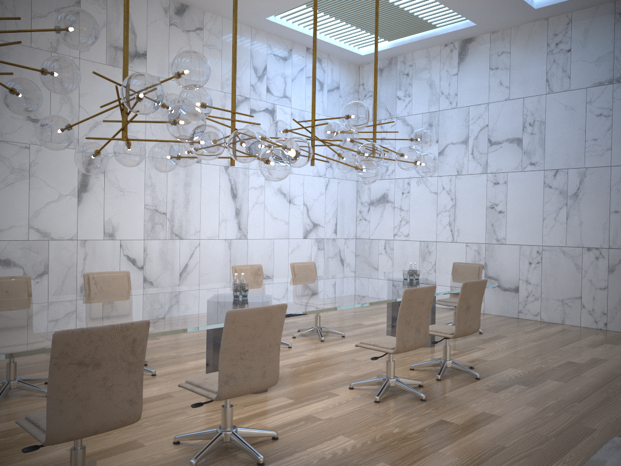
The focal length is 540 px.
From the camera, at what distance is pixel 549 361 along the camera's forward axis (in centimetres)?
620

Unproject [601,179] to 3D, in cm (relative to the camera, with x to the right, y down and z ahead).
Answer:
(448, -82, 827)

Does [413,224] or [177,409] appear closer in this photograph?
[177,409]

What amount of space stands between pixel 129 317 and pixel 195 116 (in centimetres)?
150

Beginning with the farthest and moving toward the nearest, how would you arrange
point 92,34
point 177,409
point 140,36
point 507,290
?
point 507,290 → point 140,36 → point 177,409 → point 92,34

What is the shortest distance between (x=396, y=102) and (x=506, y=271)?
4.04m

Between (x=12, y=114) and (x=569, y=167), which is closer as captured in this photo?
(x=12, y=114)

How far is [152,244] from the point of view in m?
8.25

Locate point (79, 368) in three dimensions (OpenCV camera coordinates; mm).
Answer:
(-1131, 659, 2628)

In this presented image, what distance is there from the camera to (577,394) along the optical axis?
16.3 feet

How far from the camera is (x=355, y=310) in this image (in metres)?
9.70

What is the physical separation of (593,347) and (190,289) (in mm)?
5182

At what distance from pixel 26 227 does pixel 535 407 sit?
6.28 m

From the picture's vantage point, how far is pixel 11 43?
3.59 meters

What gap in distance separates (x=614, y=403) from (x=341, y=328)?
3917 mm

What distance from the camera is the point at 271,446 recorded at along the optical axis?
3.67m

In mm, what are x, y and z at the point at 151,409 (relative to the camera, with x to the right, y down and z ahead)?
(-1280, 1427, 4342)

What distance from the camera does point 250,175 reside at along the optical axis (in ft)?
31.5

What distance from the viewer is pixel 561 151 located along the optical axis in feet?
28.5

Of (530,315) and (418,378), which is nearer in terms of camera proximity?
(418,378)

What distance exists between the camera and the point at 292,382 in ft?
17.0

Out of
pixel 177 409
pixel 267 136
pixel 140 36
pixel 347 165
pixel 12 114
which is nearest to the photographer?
pixel 177 409

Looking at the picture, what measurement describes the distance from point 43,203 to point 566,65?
813 centimetres
